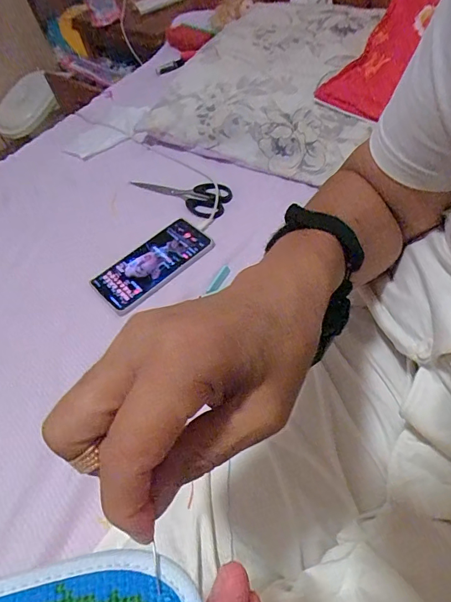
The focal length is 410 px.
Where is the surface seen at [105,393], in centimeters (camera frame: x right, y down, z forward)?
(-4.2, 3.2, 14.4)

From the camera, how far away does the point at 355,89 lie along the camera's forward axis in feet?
2.10

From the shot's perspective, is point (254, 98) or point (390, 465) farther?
point (254, 98)

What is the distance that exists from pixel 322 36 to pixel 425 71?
1.867ft

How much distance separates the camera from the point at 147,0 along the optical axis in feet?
4.77

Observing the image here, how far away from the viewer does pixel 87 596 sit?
0.14m

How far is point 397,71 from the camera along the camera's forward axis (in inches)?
25.51

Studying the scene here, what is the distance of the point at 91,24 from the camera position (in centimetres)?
145.9

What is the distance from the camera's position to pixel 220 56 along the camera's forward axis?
0.73 meters

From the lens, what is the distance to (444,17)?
23.4cm

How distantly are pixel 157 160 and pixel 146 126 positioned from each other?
78mm

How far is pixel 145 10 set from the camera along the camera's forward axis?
1.46 meters

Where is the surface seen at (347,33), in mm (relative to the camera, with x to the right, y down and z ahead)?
(211, -461, 713)

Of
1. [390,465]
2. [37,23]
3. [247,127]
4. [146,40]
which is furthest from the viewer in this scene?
[146,40]

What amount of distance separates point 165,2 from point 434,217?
164.7cm

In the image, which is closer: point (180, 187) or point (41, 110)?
point (180, 187)

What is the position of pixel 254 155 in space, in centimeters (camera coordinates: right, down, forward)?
(4.5, -23.1, 65.8)

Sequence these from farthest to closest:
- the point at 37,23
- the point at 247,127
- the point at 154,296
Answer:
1. the point at 37,23
2. the point at 247,127
3. the point at 154,296

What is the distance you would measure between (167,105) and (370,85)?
33.7 centimetres

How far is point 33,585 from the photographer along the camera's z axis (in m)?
0.14

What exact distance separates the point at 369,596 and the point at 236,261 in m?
0.40

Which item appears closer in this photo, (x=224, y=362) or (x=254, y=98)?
(x=224, y=362)

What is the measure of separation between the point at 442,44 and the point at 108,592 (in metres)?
0.31
